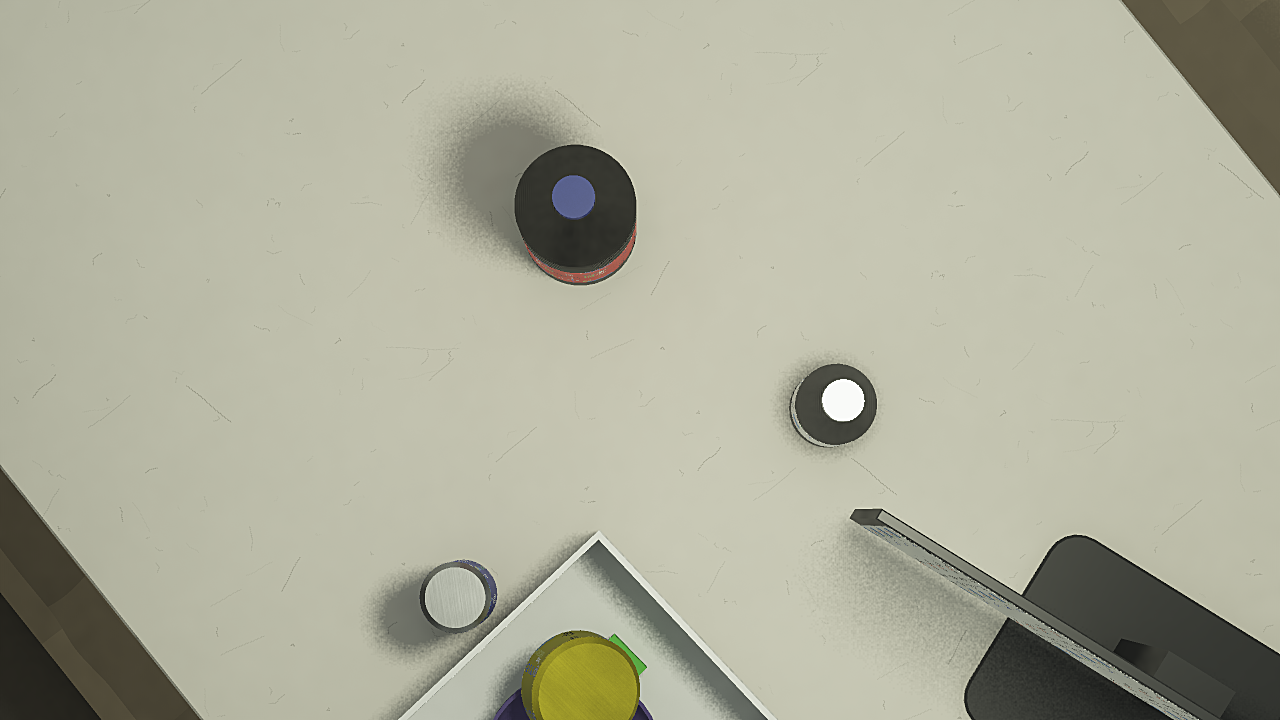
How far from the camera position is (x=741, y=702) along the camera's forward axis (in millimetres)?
3001

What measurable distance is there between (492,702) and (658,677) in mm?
130

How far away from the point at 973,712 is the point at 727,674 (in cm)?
22.4

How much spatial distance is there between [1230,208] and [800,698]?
0.507m

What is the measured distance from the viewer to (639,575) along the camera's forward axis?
9.475ft

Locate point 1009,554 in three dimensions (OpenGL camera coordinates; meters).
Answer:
(0.287, -0.151, -3.009)

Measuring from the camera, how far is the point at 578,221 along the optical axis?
273.2 centimetres

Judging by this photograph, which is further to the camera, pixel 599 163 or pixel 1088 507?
pixel 1088 507

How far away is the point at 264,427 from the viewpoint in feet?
9.883

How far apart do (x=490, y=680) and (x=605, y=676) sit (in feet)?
0.480

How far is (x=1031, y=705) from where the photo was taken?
117.87 inches

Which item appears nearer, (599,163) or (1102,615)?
(599,163)

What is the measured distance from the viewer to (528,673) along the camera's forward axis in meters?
2.888

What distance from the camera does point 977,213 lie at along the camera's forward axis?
3019 mm

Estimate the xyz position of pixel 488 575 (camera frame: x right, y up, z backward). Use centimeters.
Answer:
(-11.5, -16.4, -295.0)

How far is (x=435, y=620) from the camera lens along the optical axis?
287.3cm

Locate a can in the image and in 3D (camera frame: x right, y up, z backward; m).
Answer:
(458,596), at (-0.134, -0.175, -2.873)
